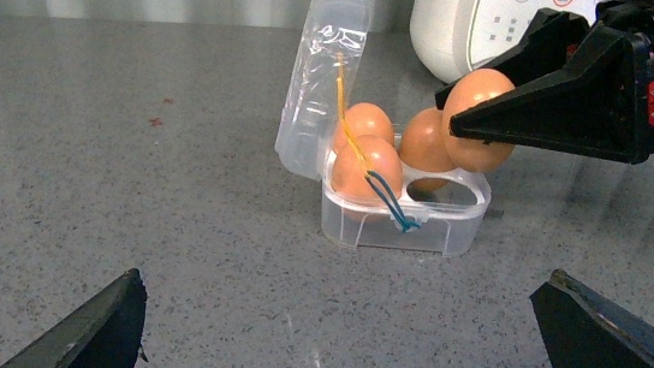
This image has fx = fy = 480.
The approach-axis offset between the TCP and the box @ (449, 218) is 143 millimetres.
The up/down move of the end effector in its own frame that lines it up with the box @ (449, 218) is 78 millimetres down.
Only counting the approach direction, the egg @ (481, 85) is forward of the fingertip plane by 160 millimetres.
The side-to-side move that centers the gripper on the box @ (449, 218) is 75 millimetres to the right.
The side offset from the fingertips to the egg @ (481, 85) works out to 86 millimetres to the right.
